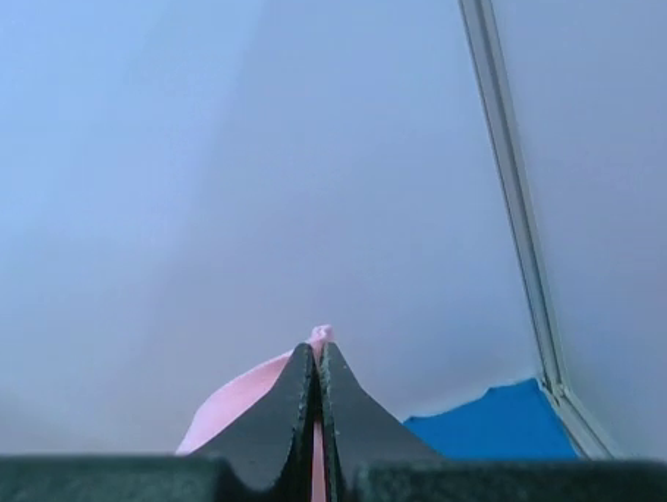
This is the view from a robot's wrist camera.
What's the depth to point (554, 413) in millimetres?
It's roughly 811 mm from the lens.
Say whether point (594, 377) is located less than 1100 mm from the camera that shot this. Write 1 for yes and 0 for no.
1
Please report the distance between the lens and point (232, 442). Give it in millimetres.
The depth is 83 mm.
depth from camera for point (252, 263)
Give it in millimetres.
Maybe 815 mm.
